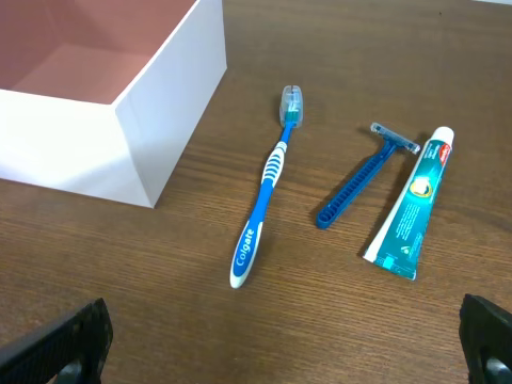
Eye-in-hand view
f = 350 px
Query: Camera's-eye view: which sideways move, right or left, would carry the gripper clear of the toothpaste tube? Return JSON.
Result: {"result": "left"}
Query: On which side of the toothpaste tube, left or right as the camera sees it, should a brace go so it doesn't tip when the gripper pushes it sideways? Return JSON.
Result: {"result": "right"}
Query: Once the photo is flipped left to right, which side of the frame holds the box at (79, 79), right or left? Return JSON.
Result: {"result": "right"}
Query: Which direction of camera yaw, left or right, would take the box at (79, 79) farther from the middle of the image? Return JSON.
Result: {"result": "right"}
